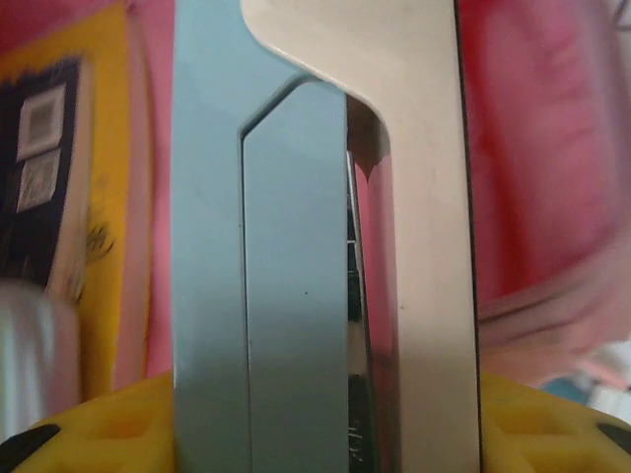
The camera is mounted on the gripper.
How far does the spot at (497, 346) sit from the spot at (343, 53) in millimetres? -> Just about 187 mm.
Where along the depth axis is the spot at (410, 120), counting from the camera in millimetres? -> Around 62 mm.
I'm trying to tell which is farther from the camera, the spot at (497, 346) or the spot at (343, 53). -> The spot at (497, 346) lies farther out.
So is the spot at (365, 352) further from the camera than 30 mm, would you say? Reply YES or NO. -> YES
For the log: distance between the spot at (329, 309) and the spot at (435, 165) in millimetres? -> Close to 28 mm.
